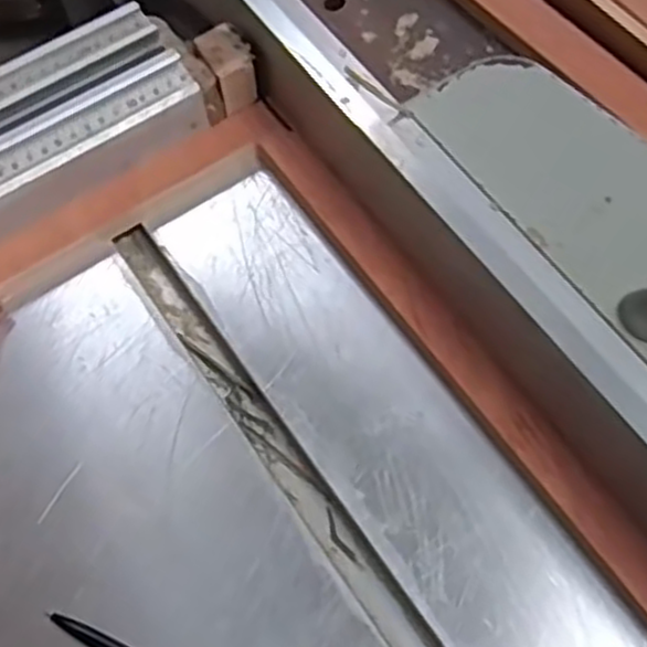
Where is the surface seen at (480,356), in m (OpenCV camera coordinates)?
(0.096, 0.020, 0.502)

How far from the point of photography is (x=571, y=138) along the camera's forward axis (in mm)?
511

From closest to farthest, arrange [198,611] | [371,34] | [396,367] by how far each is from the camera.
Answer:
[198,611] → [396,367] → [371,34]

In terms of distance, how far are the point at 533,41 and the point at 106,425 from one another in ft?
1.37

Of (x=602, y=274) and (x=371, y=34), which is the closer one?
(x=602, y=274)

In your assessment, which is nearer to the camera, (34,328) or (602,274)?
(602,274)

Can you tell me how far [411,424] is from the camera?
49.3 cm

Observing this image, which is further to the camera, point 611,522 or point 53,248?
point 53,248

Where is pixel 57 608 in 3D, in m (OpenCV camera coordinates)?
(-0.144, 0.155, 0.455)

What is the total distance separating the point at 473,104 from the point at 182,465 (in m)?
0.29

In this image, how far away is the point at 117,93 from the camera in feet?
1.74

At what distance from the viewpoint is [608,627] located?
1.468ft

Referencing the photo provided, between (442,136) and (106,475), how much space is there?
0.29 meters

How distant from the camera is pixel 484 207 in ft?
1.63

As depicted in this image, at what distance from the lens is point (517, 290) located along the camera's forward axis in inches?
17.86

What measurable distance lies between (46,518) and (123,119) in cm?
24.8

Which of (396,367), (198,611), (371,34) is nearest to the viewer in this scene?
(198,611)

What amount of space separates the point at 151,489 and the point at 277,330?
123mm

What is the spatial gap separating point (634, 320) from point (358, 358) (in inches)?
6.45

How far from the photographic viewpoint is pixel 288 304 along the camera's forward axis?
53.4cm

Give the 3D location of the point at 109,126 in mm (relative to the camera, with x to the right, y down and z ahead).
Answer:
(-136, -126, 525)

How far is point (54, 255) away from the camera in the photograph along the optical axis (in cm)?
54.2

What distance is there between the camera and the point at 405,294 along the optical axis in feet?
1.68
